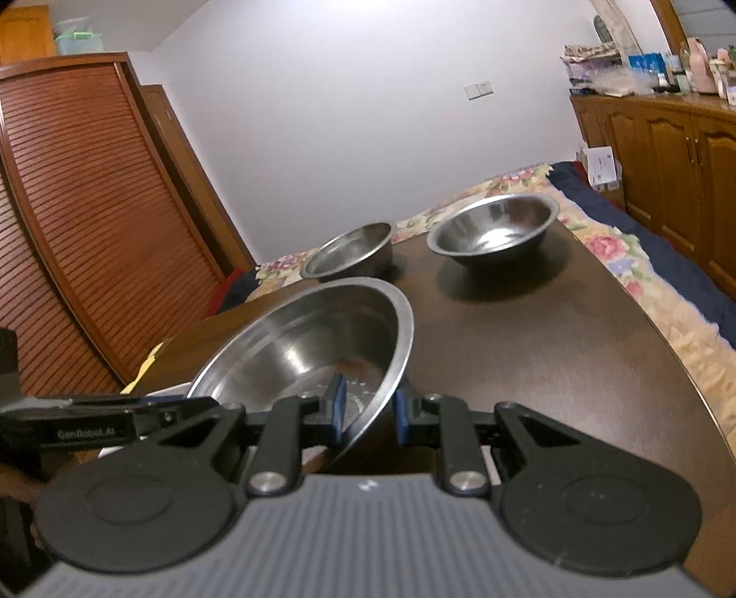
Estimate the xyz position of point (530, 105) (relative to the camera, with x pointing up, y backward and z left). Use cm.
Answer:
(124.1, -171.4, -101.4)

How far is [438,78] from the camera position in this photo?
1.74m

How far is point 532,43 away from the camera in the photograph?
1.48m

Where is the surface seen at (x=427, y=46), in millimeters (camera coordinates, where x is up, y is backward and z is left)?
(1562, -1631, -349)

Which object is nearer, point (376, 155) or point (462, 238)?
point (462, 238)

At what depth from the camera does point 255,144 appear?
2.10 meters

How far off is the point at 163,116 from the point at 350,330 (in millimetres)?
2590

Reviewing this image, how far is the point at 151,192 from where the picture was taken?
1.14 metres

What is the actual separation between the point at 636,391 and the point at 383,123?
7.067ft

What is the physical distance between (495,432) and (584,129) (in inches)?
92.27

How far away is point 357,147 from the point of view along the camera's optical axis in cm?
204.7

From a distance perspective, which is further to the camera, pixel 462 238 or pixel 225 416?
pixel 462 238

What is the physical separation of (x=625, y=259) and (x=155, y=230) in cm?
153.4

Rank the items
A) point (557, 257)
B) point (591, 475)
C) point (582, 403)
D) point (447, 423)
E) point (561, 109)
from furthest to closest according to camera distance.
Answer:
point (561, 109), point (557, 257), point (582, 403), point (447, 423), point (591, 475)

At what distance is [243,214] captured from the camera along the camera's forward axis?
7.867 feet

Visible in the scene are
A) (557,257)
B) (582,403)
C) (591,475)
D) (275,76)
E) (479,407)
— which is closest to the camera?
(591,475)

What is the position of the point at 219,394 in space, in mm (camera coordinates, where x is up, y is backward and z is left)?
(-61, -203, 99)

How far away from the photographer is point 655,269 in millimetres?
537

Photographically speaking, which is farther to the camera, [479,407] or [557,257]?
[557,257]

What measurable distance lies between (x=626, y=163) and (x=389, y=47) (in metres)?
1.53

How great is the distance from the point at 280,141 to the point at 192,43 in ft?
3.75

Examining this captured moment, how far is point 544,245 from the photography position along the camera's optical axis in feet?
0.96

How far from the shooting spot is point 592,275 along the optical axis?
0.745 ft
